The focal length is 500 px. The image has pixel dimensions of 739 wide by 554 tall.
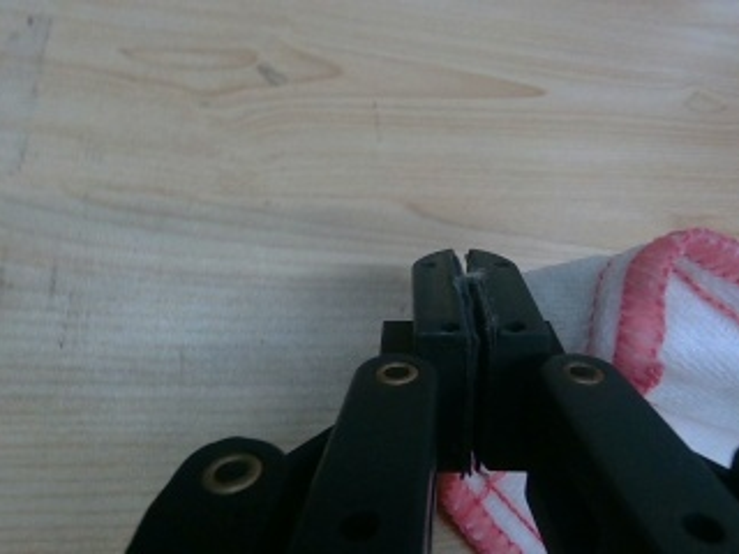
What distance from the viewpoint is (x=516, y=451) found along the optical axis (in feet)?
0.256

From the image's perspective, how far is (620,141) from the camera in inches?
6.67

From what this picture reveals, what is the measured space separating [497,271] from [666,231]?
9.4 centimetres

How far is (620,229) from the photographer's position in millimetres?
152

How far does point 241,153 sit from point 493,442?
0.101 metres

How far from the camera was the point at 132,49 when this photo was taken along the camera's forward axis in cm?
14.8

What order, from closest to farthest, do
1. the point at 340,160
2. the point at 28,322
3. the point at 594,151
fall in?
the point at 28,322 < the point at 340,160 < the point at 594,151

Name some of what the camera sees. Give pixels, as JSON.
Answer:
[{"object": "cloth", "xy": [735, 335]}]

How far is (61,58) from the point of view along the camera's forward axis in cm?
14.3

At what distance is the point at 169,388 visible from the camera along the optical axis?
4.32 inches

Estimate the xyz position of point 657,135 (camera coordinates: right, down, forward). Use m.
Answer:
(0.106, -0.052, 0.175)

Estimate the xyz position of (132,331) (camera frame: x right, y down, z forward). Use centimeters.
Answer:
(-5.1, 1.2, 11.4)

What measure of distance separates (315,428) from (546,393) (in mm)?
58

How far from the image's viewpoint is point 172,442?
0.345 ft

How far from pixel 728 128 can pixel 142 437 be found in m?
0.223

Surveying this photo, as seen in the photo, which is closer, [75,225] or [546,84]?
[75,225]

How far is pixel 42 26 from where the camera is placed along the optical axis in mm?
147

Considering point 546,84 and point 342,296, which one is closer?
point 342,296
